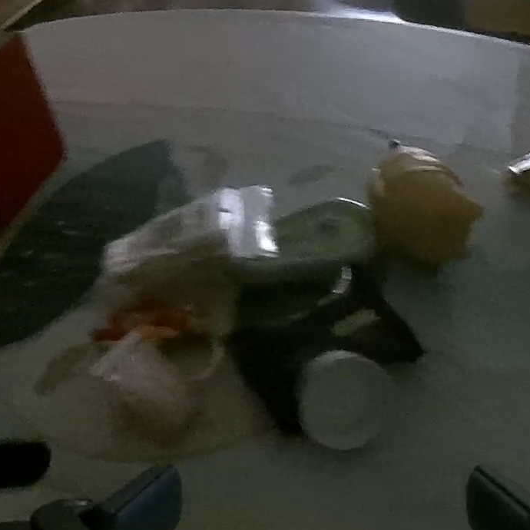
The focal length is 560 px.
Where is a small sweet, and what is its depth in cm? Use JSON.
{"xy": [425, 216], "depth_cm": 26.3}
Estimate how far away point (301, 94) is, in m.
0.374
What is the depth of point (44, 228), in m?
0.318
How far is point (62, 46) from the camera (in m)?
0.480
